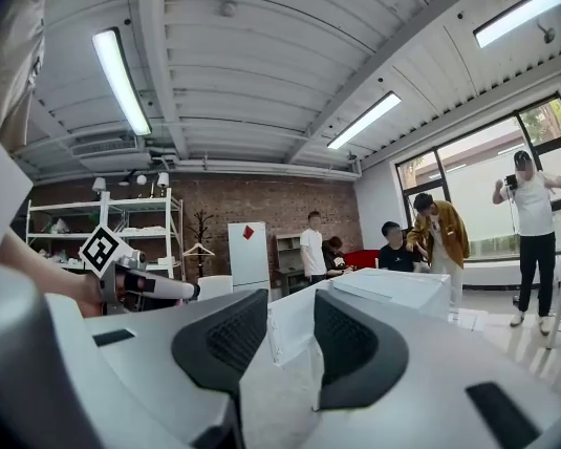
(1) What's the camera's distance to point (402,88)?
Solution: around 1.262 metres
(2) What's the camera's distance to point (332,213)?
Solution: around 3.534 metres
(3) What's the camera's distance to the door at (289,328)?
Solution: around 0.546 metres
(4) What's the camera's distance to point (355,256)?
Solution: around 3.169 metres
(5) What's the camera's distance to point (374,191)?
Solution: around 3.321 metres
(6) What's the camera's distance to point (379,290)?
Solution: around 0.481 metres
